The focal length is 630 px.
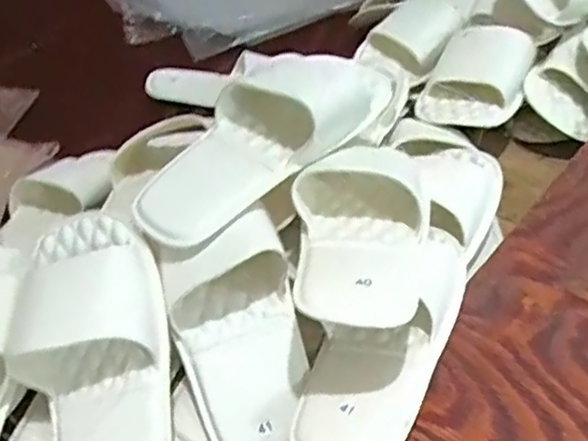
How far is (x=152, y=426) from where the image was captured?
0.409 m

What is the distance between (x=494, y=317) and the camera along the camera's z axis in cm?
46.3

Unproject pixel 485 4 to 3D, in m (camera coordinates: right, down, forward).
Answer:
(0.235, -0.266, 0.770)

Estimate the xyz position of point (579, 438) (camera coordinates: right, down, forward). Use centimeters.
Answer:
(17.7, 13.5, 38.8)

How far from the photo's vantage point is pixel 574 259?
50.6 centimetres

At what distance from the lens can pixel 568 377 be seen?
424mm

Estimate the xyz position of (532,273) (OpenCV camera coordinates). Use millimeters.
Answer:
(189, 42, 495)

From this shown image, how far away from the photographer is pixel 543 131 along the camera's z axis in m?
0.732

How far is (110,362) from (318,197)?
201 mm

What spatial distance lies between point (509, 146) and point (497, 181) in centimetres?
18.0

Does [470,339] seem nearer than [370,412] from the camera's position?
No

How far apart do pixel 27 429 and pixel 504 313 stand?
0.359m

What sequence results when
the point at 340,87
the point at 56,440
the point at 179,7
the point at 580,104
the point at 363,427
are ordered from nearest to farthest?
the point at 363,427 < the point at 56,440 < the point at 340,87 < the point at 580,104 < the point at 179,7

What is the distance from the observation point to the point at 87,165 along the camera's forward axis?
644 millimetres

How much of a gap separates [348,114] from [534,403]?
0.809 ft

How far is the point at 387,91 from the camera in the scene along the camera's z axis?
544 millimetres

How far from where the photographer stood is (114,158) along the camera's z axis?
24.40 inches

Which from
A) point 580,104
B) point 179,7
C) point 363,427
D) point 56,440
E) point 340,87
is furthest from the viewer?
point 179,7

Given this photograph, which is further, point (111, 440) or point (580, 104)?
point (580, 104)

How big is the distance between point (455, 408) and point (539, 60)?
18.86 inches

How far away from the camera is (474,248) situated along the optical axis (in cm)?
52.4

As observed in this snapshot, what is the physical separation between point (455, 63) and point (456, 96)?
6.7 cm

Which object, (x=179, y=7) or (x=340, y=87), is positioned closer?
(x=340, y=87)
